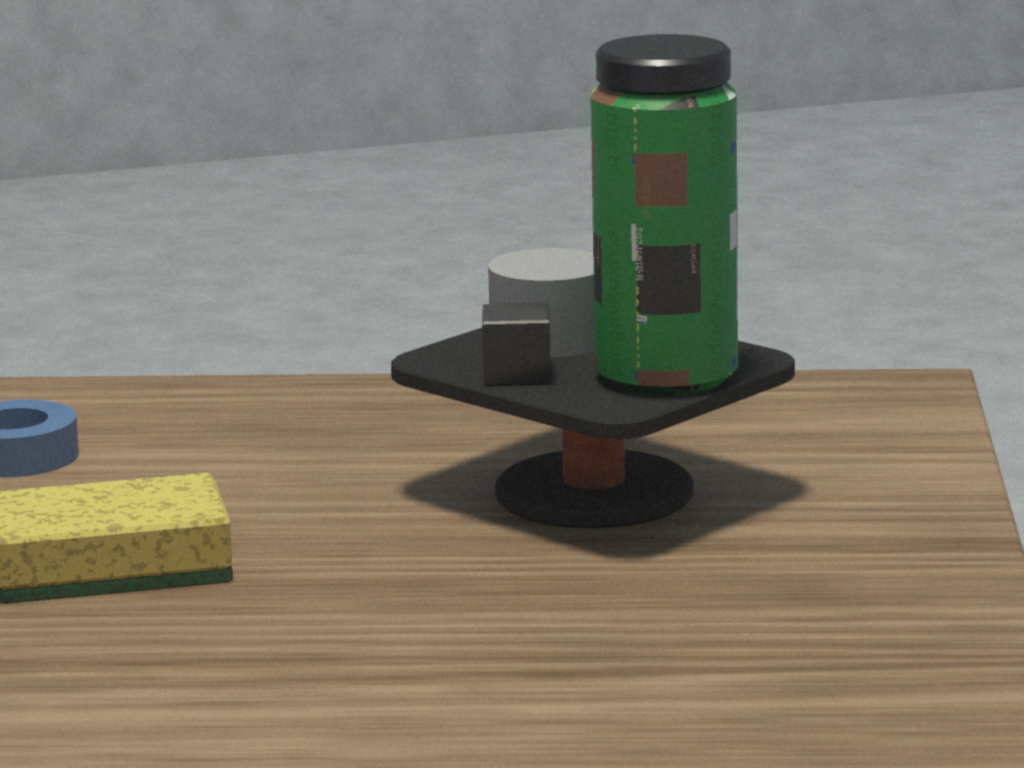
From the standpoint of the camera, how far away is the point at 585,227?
438.7cm

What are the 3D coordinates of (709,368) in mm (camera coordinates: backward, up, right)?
(-1401, 7, 84)

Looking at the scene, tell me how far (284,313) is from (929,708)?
2.83 meters

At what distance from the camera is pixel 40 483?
1.51m

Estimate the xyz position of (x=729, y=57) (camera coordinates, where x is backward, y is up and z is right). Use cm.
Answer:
(-137.9, 13.6, 9.1)

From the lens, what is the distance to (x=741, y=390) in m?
1.42

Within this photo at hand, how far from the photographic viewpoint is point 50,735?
123.6cm

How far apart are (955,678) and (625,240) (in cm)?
24.2

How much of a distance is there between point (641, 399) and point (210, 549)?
0.19m

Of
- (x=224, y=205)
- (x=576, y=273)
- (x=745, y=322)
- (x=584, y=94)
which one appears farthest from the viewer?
(x=584, y=94)

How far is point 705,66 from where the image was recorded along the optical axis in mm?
1364

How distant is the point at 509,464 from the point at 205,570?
0.632ft

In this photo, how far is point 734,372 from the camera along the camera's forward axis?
143.4cm

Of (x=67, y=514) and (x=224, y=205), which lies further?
(x=224, y=205)

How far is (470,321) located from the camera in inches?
156.75

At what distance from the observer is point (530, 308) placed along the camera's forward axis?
1.43 meters

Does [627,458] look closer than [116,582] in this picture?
No
